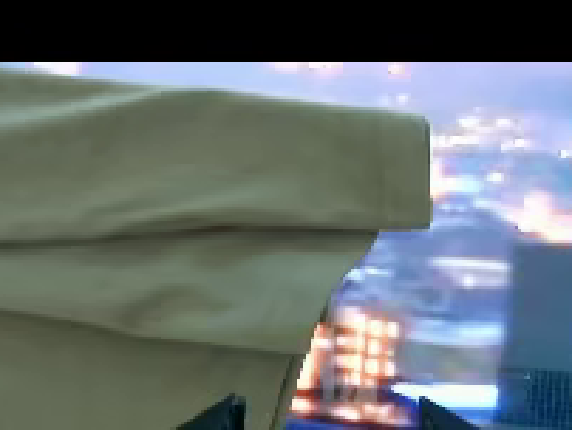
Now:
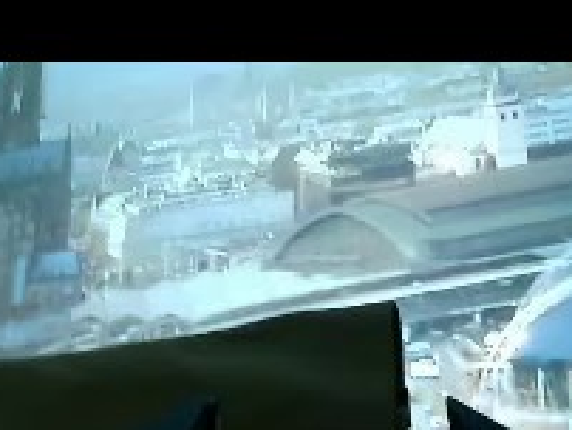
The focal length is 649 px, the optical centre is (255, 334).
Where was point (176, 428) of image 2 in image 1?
on the gripper
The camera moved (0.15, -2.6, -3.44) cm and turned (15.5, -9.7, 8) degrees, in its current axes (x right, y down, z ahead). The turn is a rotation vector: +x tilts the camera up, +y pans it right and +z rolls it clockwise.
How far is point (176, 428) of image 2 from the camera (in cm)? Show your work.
Same point in image 1: it moves with the camera, so can't triangulate
Depth ≈ 14.3 cm
